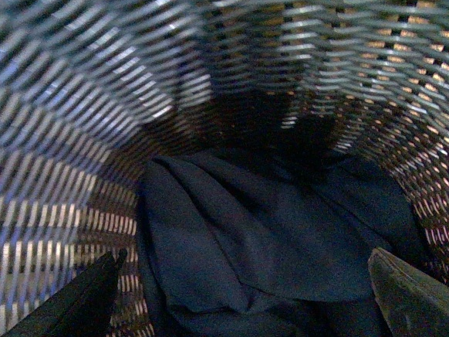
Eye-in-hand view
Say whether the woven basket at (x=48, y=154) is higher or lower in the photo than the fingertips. higher
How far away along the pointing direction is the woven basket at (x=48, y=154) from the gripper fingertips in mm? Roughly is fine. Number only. 105
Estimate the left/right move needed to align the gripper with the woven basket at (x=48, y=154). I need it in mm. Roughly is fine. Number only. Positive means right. -112
